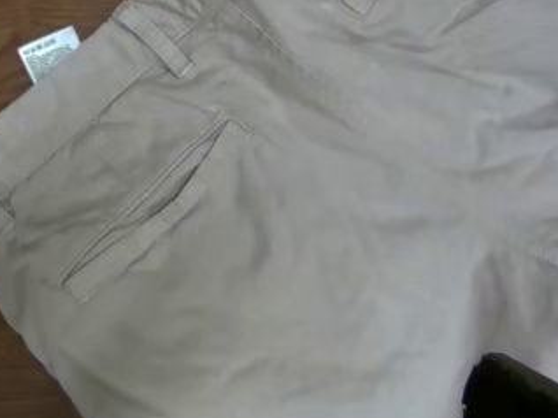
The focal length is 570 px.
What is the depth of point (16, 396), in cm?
33.5
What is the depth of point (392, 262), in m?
0.369
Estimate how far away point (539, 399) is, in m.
0.076
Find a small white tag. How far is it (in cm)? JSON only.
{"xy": [44, 53], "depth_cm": 35.3}
